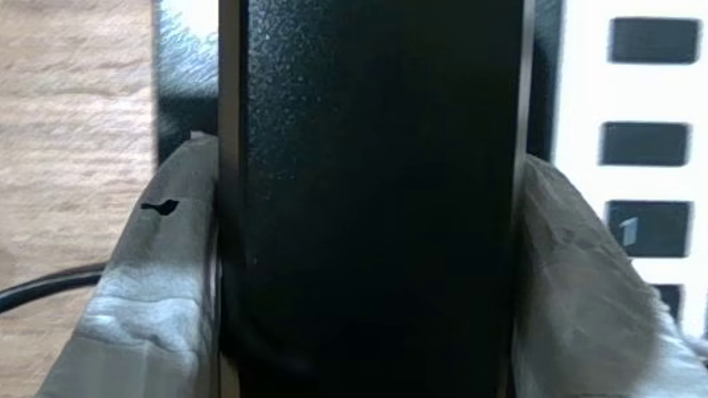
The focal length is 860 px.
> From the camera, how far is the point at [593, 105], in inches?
That's 6.0 in.
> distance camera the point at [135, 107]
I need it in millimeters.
Estimated at 191 mm.
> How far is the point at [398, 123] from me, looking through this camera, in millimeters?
That's 113 mm.
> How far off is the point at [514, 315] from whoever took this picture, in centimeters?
Its depth is about 12.0 cm.
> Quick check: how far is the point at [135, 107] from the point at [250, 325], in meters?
About 0.092 m apart.
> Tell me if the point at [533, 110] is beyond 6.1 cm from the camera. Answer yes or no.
Yes
